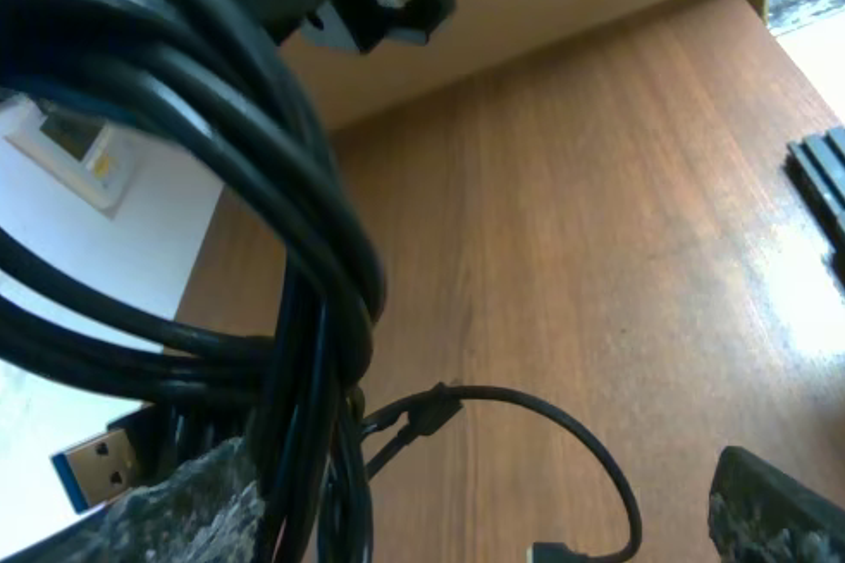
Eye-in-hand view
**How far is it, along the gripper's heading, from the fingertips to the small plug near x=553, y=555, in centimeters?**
19.3

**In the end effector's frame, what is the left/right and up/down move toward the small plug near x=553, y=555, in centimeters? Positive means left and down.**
-4.1, 27.6

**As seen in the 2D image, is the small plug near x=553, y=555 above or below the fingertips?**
below

